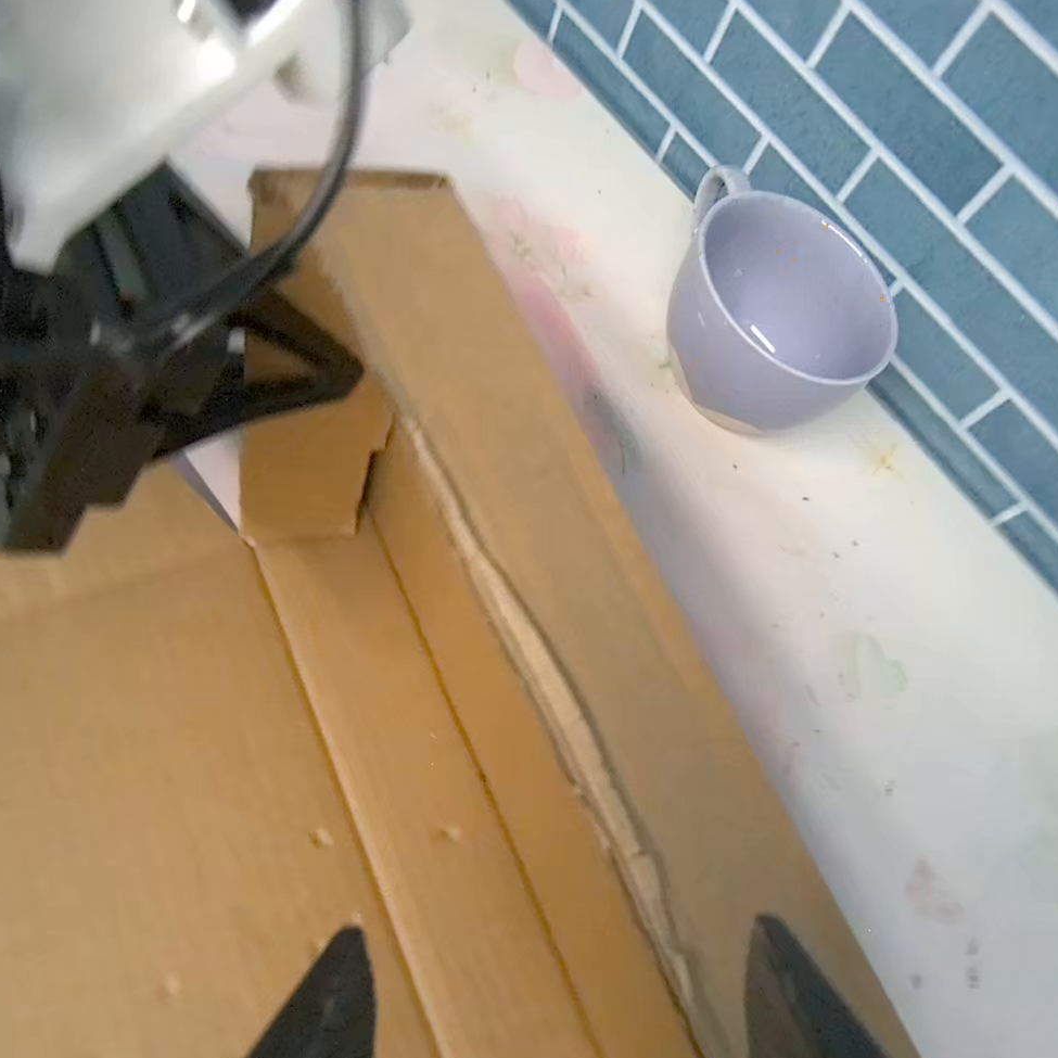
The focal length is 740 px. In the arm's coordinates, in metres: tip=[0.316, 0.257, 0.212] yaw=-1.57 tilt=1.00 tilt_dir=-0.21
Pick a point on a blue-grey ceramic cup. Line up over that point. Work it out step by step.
Blue-grey ceramic cup: at (782, 313)
Going straight down, the gripper lands at: (370, 970)
Offset right in the image ~ 0.202 m
Offset up in the image ~ 0.321 m
Image right, in the arm's axes = (cos(yaw), sin(yaw)) = (cos(-1.57), sin(-1.57)) = (0.001, -1.000)
Image up, in the arm's axes = (-sin(yaw), cos(yaw)) = (1.000, 0.001)
Move = offset right * image right + offset up * image up = 0.202 * (0.001, -1.000) + 0.321 * (1.000, 0.001) = (0.321, -0.202) m
Goal = tip + move = (0.316, 0.257) + (0.321, -0.202) = (0.637, 0.055) m
Distance to move = sqrt(0.321**2 + (-0.202)**2) = 0.379 m
Lined up before the move (within 0.02 m)? 0.379 >= 0.02, so no
